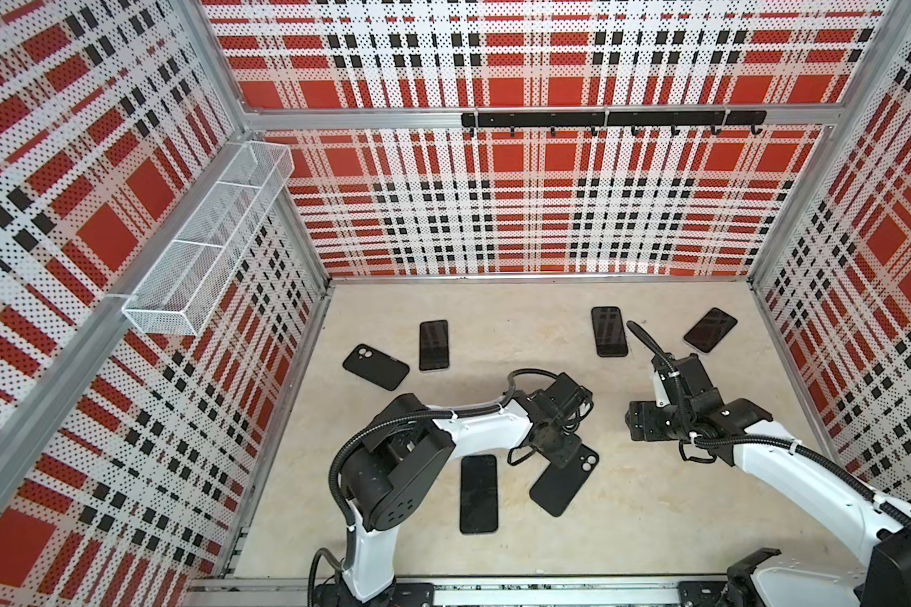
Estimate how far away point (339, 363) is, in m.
1.068
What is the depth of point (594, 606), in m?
0.762
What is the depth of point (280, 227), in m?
1.083
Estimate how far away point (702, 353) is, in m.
1.075
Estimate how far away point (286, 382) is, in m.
1.092
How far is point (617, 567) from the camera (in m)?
0.787
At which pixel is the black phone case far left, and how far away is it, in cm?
(369, 362), 106.7 cm
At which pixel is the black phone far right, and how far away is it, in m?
(713, 328), 1.157 m
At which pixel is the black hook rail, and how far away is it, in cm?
(471, 121), 89.5 cm
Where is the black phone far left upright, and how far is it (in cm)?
(434, 345), 121.8 cm
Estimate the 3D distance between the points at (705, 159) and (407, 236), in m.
0.733
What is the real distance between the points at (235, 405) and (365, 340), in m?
0.298
